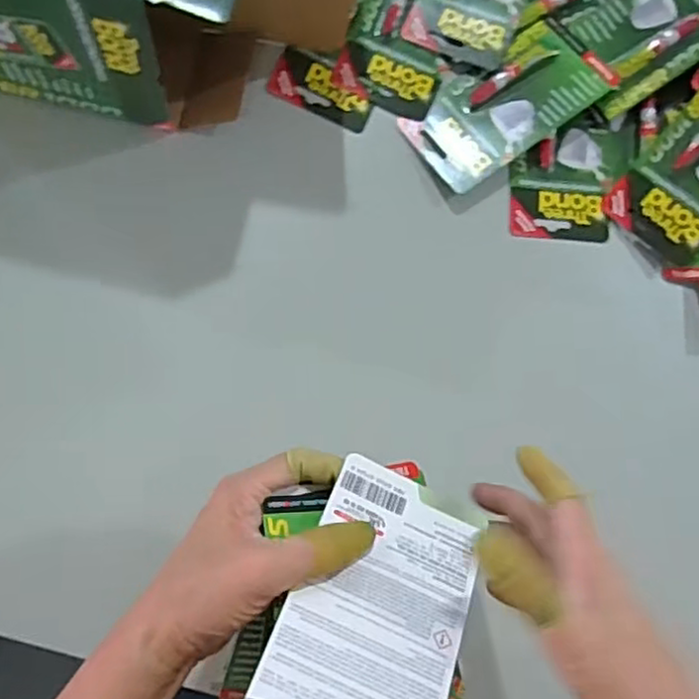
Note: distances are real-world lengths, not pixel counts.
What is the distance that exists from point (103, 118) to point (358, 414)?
31.6 cm

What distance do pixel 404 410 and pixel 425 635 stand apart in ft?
0.900

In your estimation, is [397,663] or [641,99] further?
[641,99]

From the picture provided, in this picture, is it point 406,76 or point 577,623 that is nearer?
point 577,623

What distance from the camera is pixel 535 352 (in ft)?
1.931

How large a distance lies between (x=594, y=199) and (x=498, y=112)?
0.107 m

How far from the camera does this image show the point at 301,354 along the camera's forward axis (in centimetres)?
57.4

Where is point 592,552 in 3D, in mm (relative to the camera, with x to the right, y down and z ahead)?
(118, 101, 338)

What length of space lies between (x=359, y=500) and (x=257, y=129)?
12.66 inches

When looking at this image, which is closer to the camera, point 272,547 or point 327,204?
point 272,547

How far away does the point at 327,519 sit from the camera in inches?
13.91

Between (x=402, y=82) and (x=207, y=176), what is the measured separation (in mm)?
178

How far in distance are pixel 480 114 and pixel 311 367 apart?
0.249 metres

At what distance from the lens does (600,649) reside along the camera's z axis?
298mm

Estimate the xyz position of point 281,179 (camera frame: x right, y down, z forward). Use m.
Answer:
(-0.057, -0.136, 0.545)

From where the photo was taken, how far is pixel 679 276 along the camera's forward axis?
1.890ft

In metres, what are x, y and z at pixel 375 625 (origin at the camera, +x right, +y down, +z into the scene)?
(0.012, 0.135, 0.325)

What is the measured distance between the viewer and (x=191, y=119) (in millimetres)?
532

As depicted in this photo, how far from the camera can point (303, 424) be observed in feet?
1.910

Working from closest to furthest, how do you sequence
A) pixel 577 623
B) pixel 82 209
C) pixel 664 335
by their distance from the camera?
pixel 577 623 < pixel 82 209 < pixel 664 335

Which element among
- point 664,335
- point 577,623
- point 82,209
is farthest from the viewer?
point 664,335

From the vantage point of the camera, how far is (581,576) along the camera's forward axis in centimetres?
32.7

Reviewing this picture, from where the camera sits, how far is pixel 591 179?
1.914 feet
